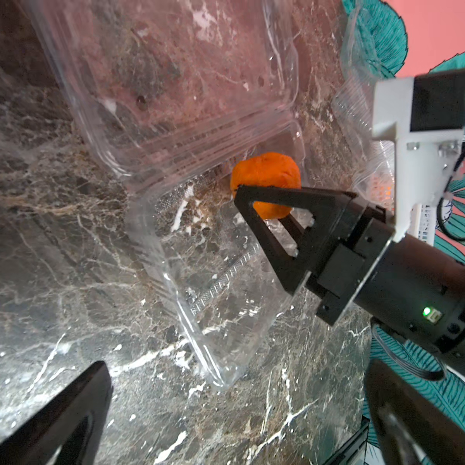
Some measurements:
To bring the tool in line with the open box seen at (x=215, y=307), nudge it left.
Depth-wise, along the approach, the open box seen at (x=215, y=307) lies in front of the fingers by 123 mm.
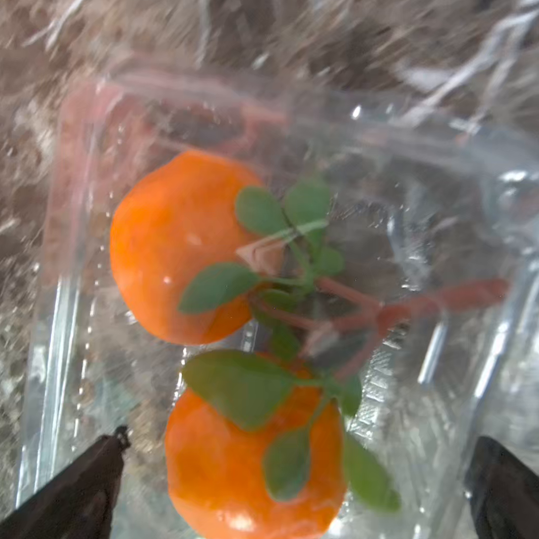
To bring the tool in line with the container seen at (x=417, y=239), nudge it right.
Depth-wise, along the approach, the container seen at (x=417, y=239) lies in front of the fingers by 65 mm.
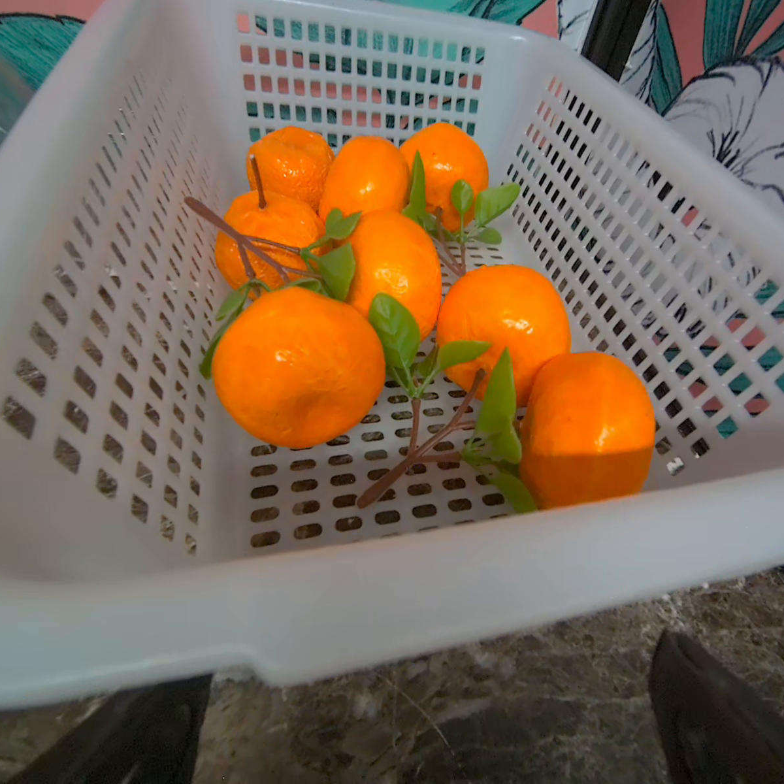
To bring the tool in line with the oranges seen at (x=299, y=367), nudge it left.
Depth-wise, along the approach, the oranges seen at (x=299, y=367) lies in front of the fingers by 66 mm.
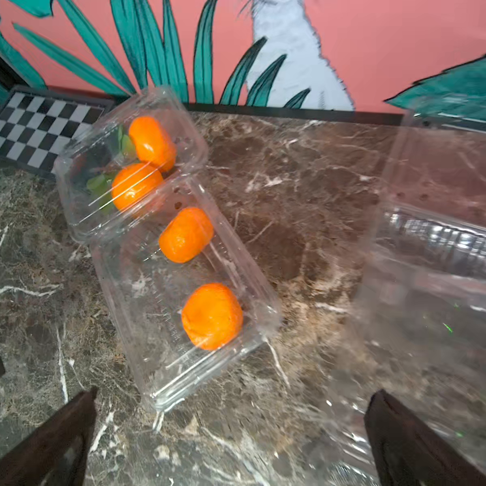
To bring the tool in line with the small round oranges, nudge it left.
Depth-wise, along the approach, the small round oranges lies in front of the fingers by 128 mm.
